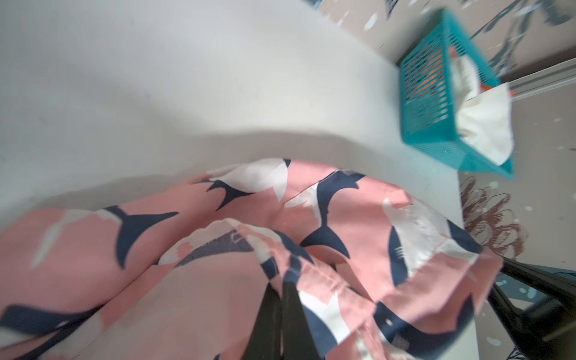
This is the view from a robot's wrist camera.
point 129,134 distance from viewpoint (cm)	18.0
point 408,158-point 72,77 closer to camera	point 72,77
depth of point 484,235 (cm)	55.4
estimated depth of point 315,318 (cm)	11.1
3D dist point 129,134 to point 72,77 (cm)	5.6
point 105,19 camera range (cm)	18.2
